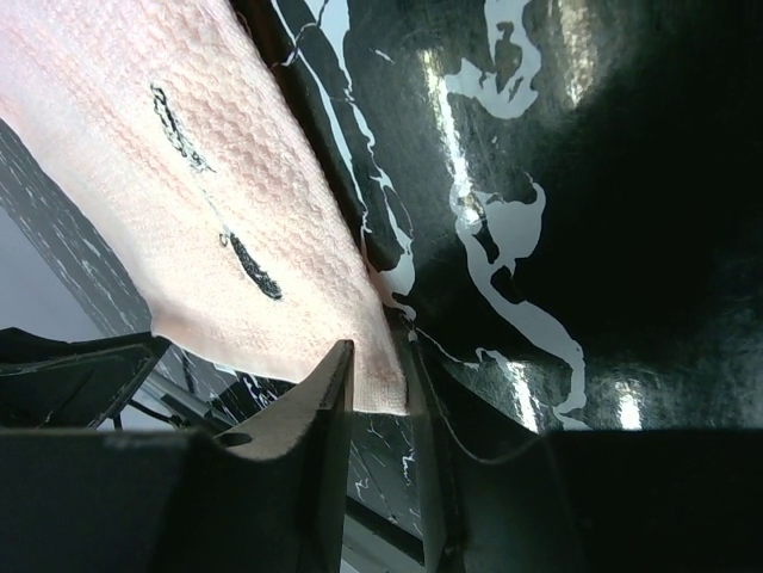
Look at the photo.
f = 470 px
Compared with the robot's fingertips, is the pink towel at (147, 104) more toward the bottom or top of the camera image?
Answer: top
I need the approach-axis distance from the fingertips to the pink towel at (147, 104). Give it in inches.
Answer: 2.2 inches
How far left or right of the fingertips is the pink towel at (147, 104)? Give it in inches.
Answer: left: 2.9 inches
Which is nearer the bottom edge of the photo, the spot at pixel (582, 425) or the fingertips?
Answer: the spot at pixel (582, 425)
